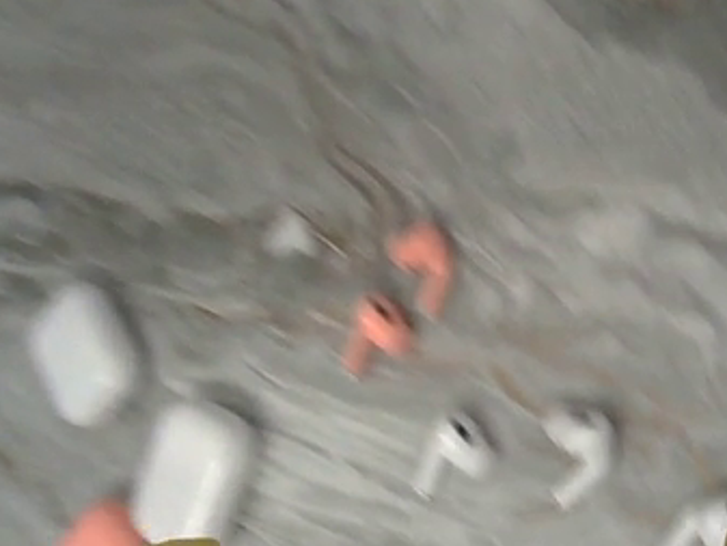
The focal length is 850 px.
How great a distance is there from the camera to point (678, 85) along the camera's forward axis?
0.868ft

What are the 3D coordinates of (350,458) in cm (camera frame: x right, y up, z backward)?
(-0.4, -6.8, -31.5)

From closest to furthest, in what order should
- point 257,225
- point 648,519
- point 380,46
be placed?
point 648,519 → point 380,46 → point 257,225

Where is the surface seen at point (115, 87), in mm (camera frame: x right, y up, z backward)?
(-118, 89, -418)

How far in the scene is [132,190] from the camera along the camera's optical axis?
0.401 meters

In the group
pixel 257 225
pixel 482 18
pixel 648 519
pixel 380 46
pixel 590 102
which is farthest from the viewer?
pixel 257 225

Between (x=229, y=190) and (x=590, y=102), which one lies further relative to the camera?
(x=229, y=190)

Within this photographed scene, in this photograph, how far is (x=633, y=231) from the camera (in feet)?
0.874

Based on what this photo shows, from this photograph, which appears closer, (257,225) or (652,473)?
(652,473)

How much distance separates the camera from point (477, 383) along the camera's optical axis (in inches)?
11.42

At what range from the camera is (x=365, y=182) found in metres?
0.328

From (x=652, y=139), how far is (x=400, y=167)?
97 millimetres

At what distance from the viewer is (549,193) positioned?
0.285m

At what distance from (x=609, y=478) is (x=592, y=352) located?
40mm

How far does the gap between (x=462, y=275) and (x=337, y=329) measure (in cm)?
5.6

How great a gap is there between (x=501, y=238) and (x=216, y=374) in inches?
5.36

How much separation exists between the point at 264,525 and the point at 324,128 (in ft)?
0.516

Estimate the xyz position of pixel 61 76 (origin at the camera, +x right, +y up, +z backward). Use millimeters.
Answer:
(-151, 99, -442)

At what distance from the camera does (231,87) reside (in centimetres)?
37.6

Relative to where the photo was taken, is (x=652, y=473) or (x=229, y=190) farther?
(x=229, y=190)

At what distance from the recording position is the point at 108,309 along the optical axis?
383mm

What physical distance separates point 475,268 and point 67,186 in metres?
0.227

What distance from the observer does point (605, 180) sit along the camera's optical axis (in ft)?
0.900
